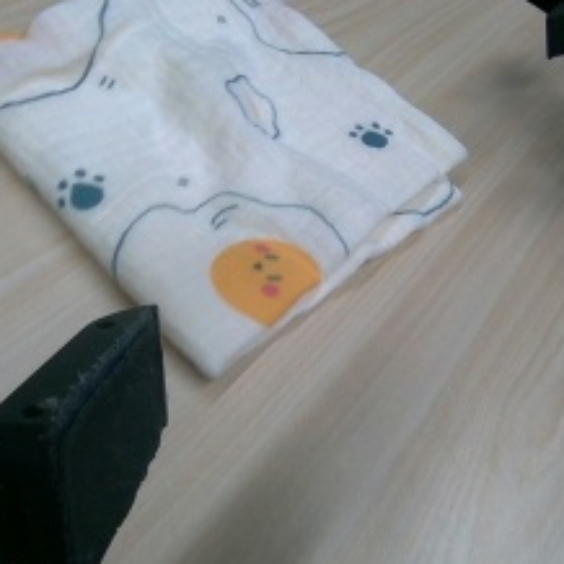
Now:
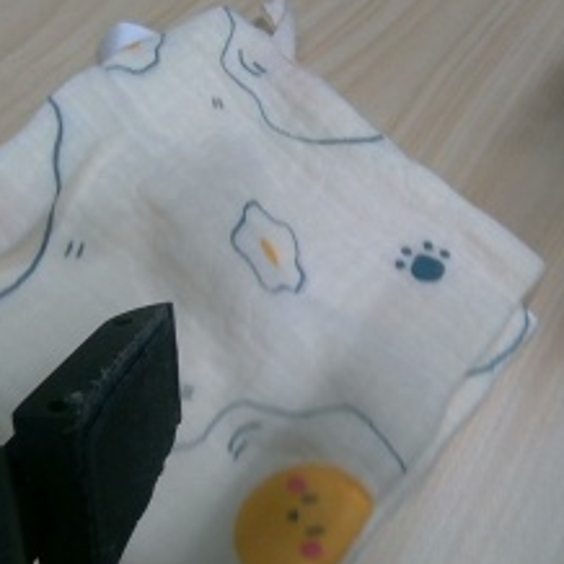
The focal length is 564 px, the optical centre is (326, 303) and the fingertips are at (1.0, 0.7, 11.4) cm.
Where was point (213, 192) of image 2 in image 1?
[215, 57]
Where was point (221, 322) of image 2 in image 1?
[213, 140]
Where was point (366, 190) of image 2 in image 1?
[330, 85]
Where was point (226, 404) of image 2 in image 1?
[212, 195]
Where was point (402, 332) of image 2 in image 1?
[353, 174]
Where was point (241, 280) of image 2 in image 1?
[232, 110]
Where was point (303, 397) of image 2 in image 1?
[272, 194]
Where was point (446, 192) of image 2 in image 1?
[391, 93]
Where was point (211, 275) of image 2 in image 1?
[209, 106]
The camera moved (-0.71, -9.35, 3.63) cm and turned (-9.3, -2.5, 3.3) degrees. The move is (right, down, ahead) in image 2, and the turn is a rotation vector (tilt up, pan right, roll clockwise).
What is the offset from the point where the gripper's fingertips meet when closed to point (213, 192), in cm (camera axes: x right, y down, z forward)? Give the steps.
Same point in image 1: (215, 57)
Lens distortion: small
Corrected for the turn = (215, 57) rotated by (9.3, 2.5, -3.3) degrees = (214, -52)
Shift in y = -52 - 192 = -244 px
Pixels from centre = -52 - 303 = -355 px
Depth = (focal length × move down - pixels from centre × move ahead) / shift = (564 × (-9.35) - (-355) × 3.63) / (-244) = (-5273.4 - (-1288.65)) / (-244) = -3984.75 / (-244) = 16.3 cm
Right of the camera = (x - centre x) × depth / focal length = (213 - 326) × 16.3 / 564 = -3.3 cm
Down from the camera = (y - centre y) × depth / focal length = (192 - 303) × 16.3 / 564 = -3.2 cm
Offset = (right, down, depth) - fingertips = (-3.3, -3.2, 16.3) - (1.0, 0.7, 11.4) = (-4.3, -3.9, 4.9) cm
Would the fingertips close on that exact spot? no
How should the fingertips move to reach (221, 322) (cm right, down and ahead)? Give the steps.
Same point in image 1: (213, 140)
Lens distortion: small
Corrected for the turn = (213, 140) rotated by (9.3, 2.5, -3.3) degrees = (220, 44)
Shift in y = 44 - 322 = -278 px
Pixels from centre = 44 - 303 = -259 px
Depth = (focal length × move down - pixels from centre × move ahead) / shift = (564 × (-9.35) - (-259) × 3.63) / (-278) = (-5273.4 - (-940.17)) / (-278) = -4333.23 / (-278) = 15.6 cm
Right of the camera = (x - centre x) × depth / focal length = (221 - 326) × 15.6 / 564 = -2.9 cm
Down from the camera = (y - centre y) × depth / focal length = (322 - 303) × 15.6 / 564 = 0.5 cm
Offset = (right, down, depth) - fingertips = (-2.9, 0.5, 15.6) - (1.0, 0.7, 11.4) = (-3.9, -0.2, 4.2) cm
Would the fingertips close on that exact spot? no
